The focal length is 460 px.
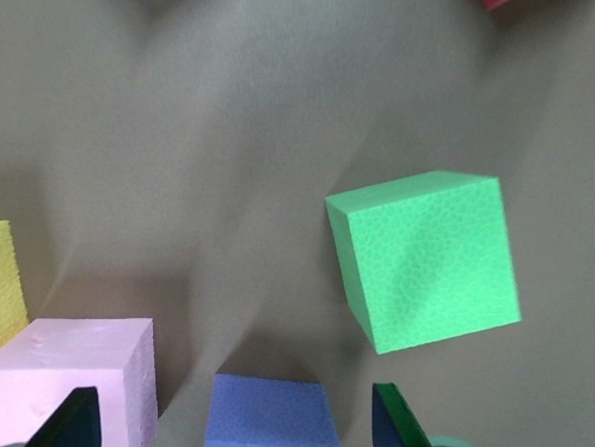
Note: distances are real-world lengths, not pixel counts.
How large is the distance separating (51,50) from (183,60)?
64 mm

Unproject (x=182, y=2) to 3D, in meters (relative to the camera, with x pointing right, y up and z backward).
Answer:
(-0.056, 0.106, -0.218)

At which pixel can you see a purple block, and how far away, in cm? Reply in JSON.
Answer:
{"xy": [269, 444], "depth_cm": 19.6}

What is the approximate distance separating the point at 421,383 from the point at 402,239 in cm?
11.6

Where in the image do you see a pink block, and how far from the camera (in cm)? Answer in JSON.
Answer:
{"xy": [28, 396], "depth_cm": 18.1}

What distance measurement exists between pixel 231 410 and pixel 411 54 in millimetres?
194

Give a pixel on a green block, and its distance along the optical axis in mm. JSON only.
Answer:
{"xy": [427, 259], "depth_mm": 186}

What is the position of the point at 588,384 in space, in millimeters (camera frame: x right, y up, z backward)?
(163, -91, -269)

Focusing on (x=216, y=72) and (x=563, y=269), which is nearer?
(x=216, y=72)

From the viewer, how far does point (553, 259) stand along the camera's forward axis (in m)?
0.256

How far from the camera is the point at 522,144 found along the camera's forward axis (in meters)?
0.243

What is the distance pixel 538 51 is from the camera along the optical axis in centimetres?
23.5

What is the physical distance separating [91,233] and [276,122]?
11.1 cm

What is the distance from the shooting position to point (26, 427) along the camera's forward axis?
0.182 m

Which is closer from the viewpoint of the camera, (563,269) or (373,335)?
(373,335)

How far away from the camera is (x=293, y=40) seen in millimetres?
226

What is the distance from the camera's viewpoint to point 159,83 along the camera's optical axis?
223 mm

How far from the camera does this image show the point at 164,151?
0.229 m

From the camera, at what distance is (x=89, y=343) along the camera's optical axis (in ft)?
0.682

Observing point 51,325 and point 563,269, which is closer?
point 51,325
